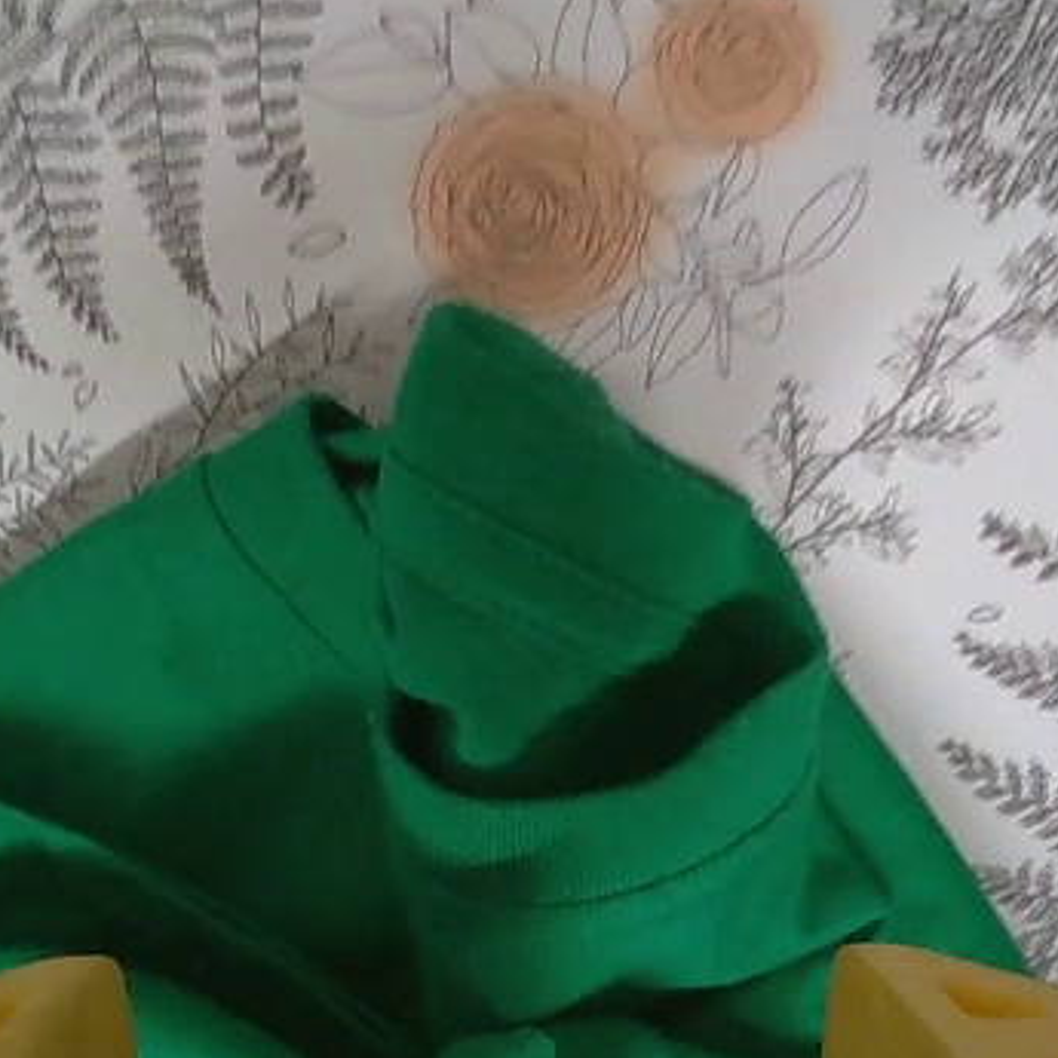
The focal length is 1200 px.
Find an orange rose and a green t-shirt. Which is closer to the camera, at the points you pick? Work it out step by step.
Orange rose: at (535, 207), depth ≈ 19.9 cm
Green t-shirt: at (461, 789), depth ≈ 15.7 cm
Depths: 15.7 < 19.9
Answer: green t-shirt
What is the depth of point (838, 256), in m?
0.198
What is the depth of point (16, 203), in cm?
20.1
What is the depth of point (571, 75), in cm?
19.9
